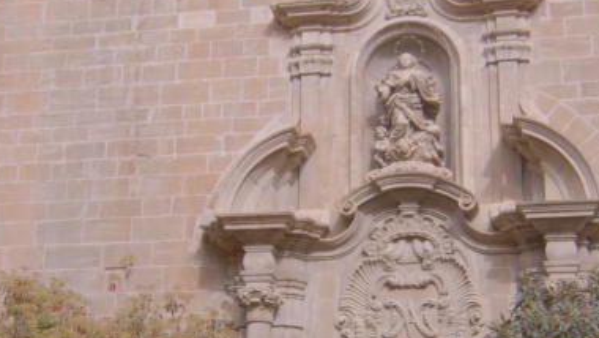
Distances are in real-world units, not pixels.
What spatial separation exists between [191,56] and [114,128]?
3.55ft

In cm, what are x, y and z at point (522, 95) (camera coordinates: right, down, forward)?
(212, -70, 1180)

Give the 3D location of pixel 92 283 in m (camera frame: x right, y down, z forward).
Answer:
(-2.01, 1.11, 11.89)

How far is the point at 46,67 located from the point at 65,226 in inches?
71.5

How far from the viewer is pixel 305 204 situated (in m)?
11.8

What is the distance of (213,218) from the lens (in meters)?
11.6

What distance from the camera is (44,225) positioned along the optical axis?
40.1 feet

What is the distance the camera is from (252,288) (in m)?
11.2

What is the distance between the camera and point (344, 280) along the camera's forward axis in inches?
447

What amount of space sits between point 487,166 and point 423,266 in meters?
1.19

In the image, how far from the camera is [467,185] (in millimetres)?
11494

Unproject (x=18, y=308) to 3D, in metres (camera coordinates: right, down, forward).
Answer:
(-2.11, 1.05, 9.22)

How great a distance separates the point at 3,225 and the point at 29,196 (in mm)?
376

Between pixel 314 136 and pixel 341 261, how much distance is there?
4.32 feet

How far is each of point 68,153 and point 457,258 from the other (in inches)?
161

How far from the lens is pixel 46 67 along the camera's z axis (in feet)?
42.4

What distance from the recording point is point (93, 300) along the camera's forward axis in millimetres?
11804

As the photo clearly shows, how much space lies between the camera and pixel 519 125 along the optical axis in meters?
11.3
